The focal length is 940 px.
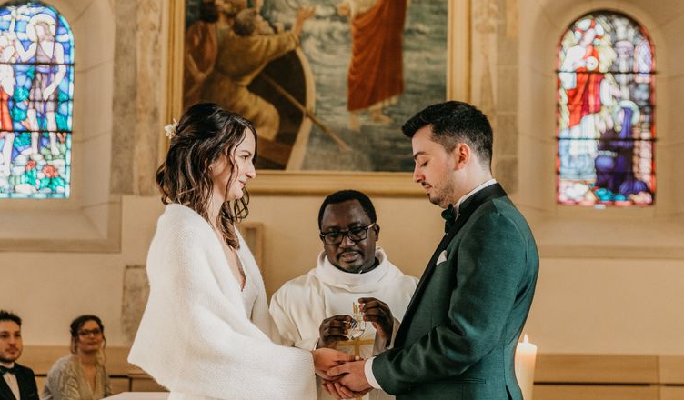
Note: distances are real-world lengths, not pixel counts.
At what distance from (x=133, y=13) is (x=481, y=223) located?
5683 mm

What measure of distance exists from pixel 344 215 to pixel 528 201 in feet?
12.4

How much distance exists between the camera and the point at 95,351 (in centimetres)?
708

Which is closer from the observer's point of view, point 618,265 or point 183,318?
point 183,318

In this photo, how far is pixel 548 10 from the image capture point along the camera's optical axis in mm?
8344

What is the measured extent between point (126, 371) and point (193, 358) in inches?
191

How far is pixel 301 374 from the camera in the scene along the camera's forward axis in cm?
318

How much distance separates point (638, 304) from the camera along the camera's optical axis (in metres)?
7.86

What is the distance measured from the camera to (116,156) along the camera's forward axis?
7843 millimetres

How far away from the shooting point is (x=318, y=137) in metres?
7.88

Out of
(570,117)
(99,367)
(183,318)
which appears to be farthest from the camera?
(570,117)

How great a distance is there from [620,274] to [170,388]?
5624 millimetres

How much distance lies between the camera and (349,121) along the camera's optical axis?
7913 millimetres

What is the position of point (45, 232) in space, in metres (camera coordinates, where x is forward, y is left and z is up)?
(7.89, 2.50, -0.27)

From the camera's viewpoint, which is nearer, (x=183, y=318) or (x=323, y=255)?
(x=183, y=318)

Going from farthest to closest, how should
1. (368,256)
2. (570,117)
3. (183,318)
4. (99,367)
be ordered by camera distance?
(570,117) > (99,367) > (368,256) > (183,318)

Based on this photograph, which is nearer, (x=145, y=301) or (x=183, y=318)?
(x=183, y=318)

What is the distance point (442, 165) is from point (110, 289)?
5.09 m

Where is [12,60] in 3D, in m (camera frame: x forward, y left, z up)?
(8.53, 3.00, 1.27)

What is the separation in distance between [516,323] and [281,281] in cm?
471

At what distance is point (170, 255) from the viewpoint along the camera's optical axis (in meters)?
2.99

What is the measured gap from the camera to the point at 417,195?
25.4 feet

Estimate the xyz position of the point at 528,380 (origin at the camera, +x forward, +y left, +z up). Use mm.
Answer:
(3825, -755, -729)
